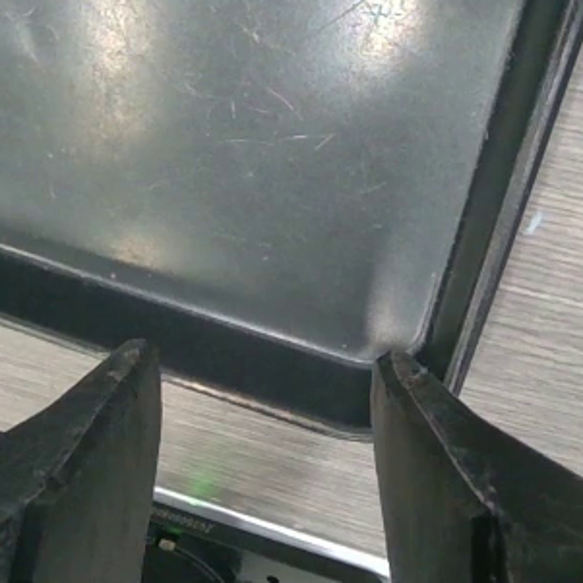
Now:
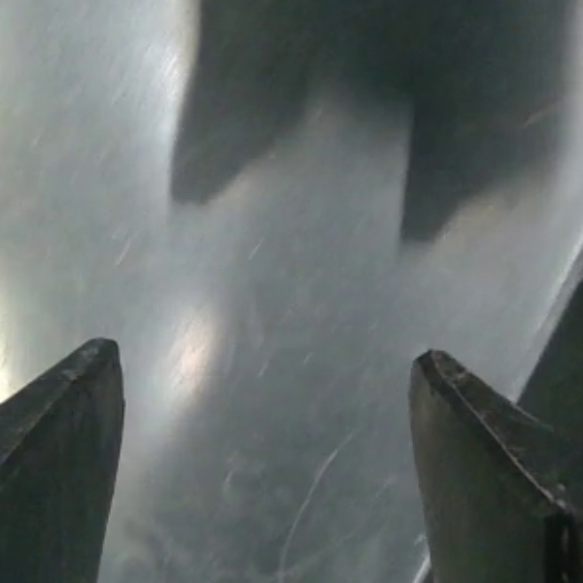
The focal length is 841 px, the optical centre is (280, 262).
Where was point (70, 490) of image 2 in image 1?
on the gripper
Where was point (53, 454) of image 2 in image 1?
on the gripper
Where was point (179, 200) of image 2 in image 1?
out of view
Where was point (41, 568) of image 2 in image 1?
on the gripper
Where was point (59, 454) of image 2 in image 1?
on the gripper
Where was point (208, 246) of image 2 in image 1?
out of view
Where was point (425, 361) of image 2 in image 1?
on the gripper
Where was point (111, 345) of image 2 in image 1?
on the gripper
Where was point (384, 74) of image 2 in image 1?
out of view
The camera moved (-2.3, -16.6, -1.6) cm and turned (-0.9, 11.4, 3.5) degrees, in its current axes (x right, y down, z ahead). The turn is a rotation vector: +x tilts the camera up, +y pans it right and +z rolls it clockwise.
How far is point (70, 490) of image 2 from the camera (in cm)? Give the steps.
Same point in image 1: it moves with the camera, so can't triangulate
Depth by eye ≈ 11.2 cm
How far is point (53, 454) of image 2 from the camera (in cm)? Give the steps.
Same point in image 1: it moves with the camera, so can't triangulate
Depth by eye ≈ 10.4 cm
